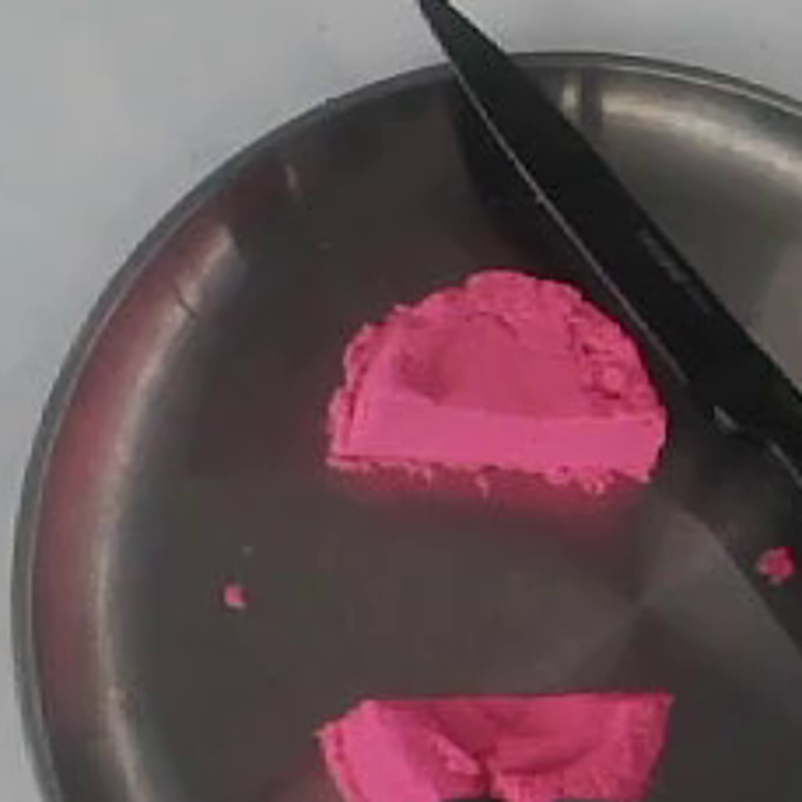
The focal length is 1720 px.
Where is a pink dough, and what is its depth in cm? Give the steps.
Pixel: (404, 758)
Opposite edges: (332, 781), (658, 766)
Span in pixels = √((658 - 332)² + (781 - 766)²) = 326 px
Physical span ≈ 6.5 cm
Depth = focal length · physical span / span in pixels = 1720 · 6.5 / 326 = 34.3 cm
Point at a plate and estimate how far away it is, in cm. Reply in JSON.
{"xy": [222, 590], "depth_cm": 35.5}
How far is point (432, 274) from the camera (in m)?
0.391
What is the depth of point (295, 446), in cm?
37.0
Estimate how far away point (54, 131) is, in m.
0.385
